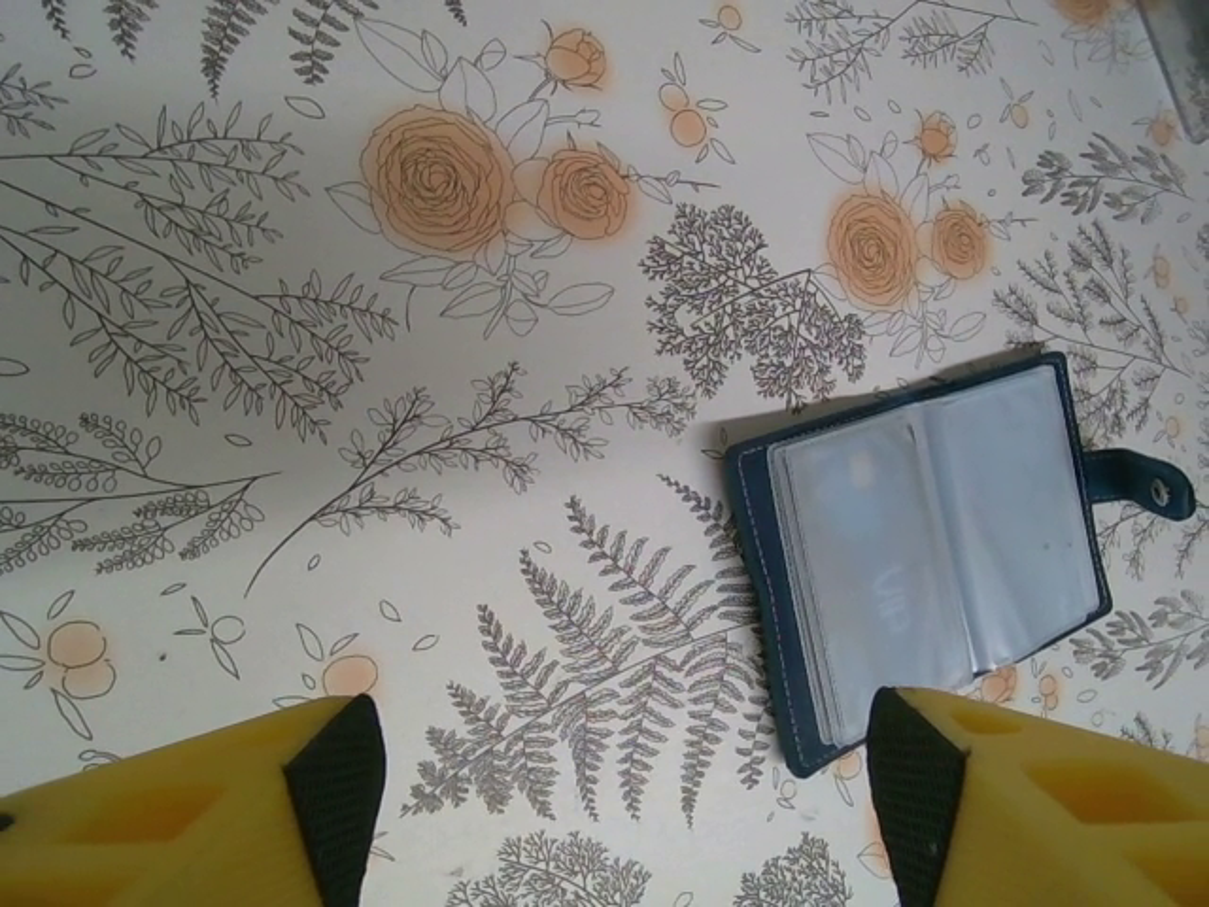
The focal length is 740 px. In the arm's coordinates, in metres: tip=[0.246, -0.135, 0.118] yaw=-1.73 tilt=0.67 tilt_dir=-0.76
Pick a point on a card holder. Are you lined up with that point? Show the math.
Card holder: pixel (917, 530)
Where the gripper would land if lowered vertically: (453, 622)
Gap right in the image ≈ 0.148 m
Gap up in the image ≈ 0.021 m
Image right, in the arm's axes = (cos(yaw), sin(yaw)) = (cos(-1.73), sin(-1.73)) = (-0.159, -0.987)
Image up, in the arm's axes = (-sin(yaw), cos(yaw)) = (0.987, -0.159)
Move = gap right * image right + gap up * image up = 0.148 * (-0.159, -0.987) + 0.021 * (0.987, -0.159) = (-0.003, -0.149) m
New position = tip + move = (0.246, -0.135) + (-0.003, -0.149) = (0.243, -0.284) m
Length of the move = sqrt((-0.003)^2 + (-0.149)^2) = 0.149 m
Lined up (within 0.02 m)? 0.149 >= 0.02, so no
